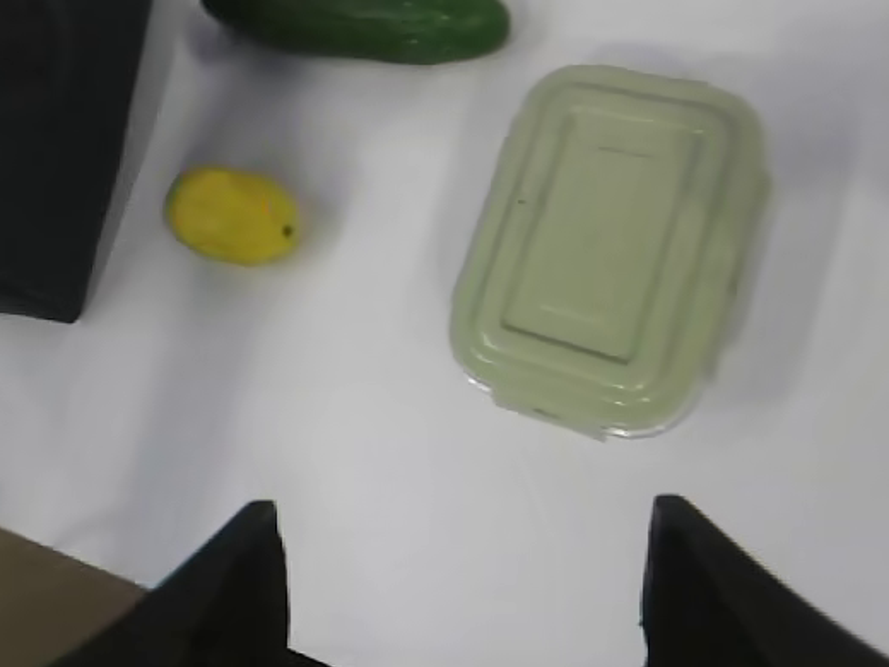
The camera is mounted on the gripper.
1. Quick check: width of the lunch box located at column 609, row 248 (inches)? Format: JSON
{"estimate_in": 4.4}
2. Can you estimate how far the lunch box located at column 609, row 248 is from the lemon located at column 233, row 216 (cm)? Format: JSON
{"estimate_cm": 18.0}
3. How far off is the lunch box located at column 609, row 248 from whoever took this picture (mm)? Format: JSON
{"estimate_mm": 336}
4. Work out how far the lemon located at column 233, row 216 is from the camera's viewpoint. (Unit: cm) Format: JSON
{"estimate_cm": 39.7}
